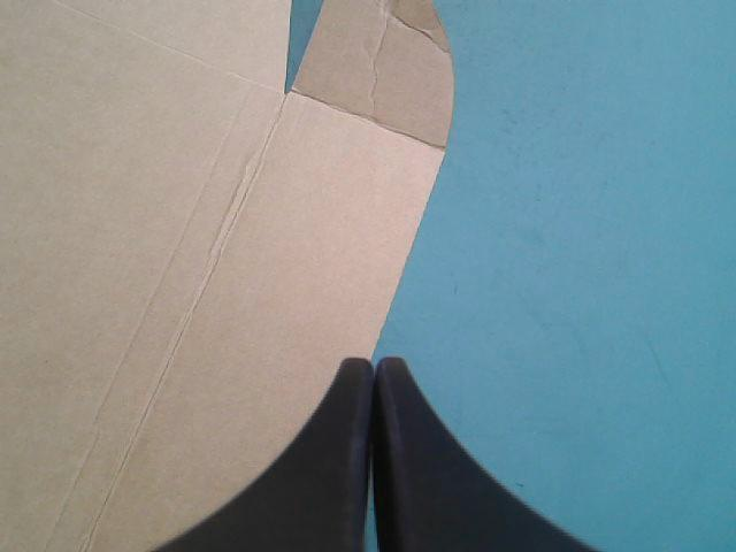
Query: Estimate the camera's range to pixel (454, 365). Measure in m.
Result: Approx. 0.31 m.
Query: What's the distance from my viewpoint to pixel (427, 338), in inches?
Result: Approx. 12 in.
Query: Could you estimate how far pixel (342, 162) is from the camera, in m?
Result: Approx. 0.33 m.
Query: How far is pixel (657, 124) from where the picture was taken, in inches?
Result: Approx. 14 in.
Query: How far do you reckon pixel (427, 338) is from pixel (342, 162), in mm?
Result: Approx. 112 mm.
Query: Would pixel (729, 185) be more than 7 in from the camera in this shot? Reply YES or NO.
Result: YES.
